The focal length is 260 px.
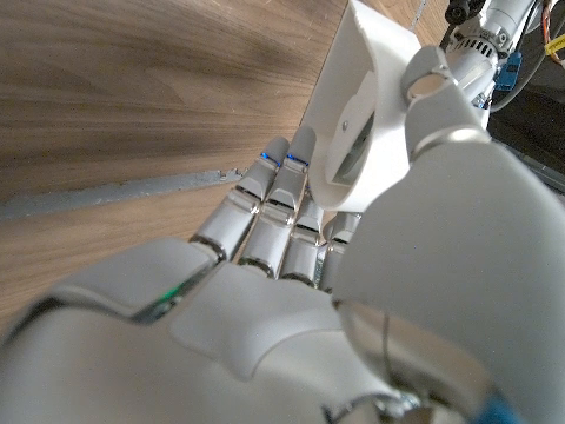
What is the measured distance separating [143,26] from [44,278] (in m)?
0.215

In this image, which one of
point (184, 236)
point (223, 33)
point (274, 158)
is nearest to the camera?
point (274, 158)

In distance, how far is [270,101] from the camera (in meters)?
0.343

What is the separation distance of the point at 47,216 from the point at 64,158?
0.156ft

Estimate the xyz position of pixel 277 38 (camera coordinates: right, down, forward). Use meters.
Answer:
(-0.003, -0.179, 0.303)

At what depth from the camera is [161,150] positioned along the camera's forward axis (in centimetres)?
27.6

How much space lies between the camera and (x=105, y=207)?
267mm

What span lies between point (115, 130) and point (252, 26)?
0.157 metres

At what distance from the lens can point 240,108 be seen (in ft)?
1.040

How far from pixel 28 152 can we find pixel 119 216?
0.275ft

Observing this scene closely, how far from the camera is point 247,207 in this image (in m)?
0.121

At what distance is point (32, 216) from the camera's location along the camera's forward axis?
0.232m

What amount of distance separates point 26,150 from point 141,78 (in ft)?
0.294

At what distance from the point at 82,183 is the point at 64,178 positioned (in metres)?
0.013

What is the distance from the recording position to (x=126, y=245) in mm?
304

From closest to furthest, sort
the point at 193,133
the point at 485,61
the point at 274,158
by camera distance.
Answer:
the point at 274,158
the point at 485,61
the point at 193,133

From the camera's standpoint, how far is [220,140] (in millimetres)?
321

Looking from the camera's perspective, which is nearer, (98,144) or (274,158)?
(274,158)

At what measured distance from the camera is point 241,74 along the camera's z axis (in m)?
0.295

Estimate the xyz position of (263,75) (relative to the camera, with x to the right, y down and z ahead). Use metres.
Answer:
(-0.020, -0.145, 0.315)

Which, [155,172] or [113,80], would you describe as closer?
[113,80]

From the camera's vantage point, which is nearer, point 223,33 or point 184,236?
point 223,33

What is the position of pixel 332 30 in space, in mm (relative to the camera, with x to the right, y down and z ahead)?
(70, -227, 355)
